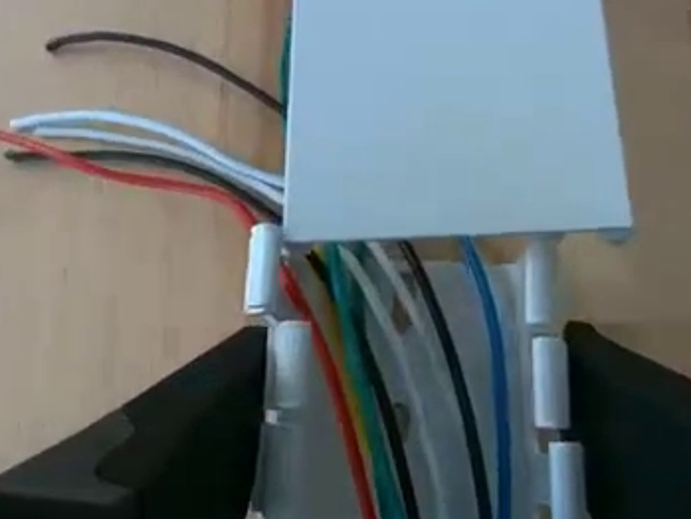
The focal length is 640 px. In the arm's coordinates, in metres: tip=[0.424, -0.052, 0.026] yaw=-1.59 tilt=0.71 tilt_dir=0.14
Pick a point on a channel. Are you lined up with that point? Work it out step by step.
Channel: pixel (274, 359)
Spot straight below the gripper: (411, 371)
Gap right in the image ≈ -0.020 m
Gap up in the image ≈ -0.002 m
Image right, in the arm's axes = (cos(yaw), sin(yaw)) = (cos(-1.59), sin(-1.59)) = (-0.019, -1.000)
Image up, in the arm's axes = (-sin(yaw), cos(yaw)) = (1.000, -0.019)
Move = gap right × image right + gap up × image up = -0.020 × (-0.019, -1.000) + (-0.002) × (1.000, -0.019) = (-0.002, 0.020) m
Goal = tip + move = (0.424, -0.052) + (-0.002, 0.020) = (0.422, -0.032) m
Distance to move = √((-0.002)² + 0.020²) = 0.02010 m
Lined up (within 0.02 m)? 0.02010 ≥ 0.02, so no
